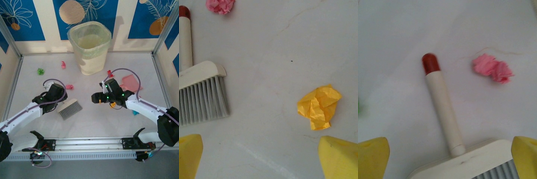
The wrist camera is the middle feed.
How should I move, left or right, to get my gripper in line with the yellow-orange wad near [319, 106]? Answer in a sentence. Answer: The side of the gripper that the yellow-orange wad near [319, 106] is on is the right.
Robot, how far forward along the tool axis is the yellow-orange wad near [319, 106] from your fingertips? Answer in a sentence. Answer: Looking down the gripper's axis, the fingertips are behind the yellow-orange wad near [319, 106] by 70 millimeters.
